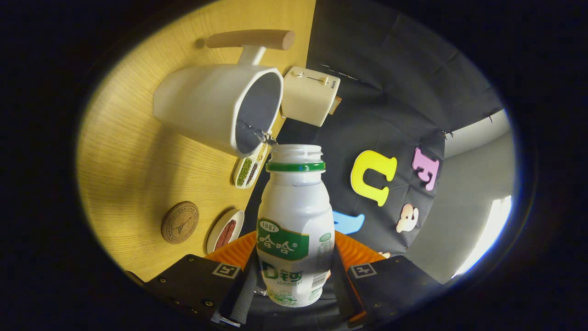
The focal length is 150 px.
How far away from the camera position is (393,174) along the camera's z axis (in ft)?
2.46

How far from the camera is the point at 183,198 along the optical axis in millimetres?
187

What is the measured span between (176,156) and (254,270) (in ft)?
0.58

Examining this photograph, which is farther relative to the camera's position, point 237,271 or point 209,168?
point 209,168

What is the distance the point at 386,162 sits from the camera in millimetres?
747

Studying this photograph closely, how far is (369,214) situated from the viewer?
0.75m

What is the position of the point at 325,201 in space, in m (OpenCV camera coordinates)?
(0.019, 0.023, 0.096)

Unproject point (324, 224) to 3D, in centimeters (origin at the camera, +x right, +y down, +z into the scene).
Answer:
(1.8, 3.8, 9.0)

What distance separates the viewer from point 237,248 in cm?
9.9

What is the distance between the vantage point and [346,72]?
671mm

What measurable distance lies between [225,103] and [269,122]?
66 mm

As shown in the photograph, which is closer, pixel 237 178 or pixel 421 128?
pixel 237 178

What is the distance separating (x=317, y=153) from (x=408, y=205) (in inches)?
39.54

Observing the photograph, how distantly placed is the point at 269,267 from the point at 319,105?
43.3 centimetres

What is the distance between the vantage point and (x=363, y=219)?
74.7 cm

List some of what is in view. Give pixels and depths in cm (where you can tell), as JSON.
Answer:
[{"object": "white cup", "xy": [220, 108]}, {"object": "round cork coaster", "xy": [179, 222], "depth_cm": 17.1}, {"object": "thin clear trickle", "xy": [264, 135]}, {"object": "white bottle", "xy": [294, 220], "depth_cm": 8.3}, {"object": "wooden table", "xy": [128, 161]}, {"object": "wooden handle", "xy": [251, 39]}]

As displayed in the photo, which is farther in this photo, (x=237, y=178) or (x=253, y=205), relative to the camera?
(x=253, y=205)

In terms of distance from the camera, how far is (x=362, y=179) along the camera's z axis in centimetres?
74.6
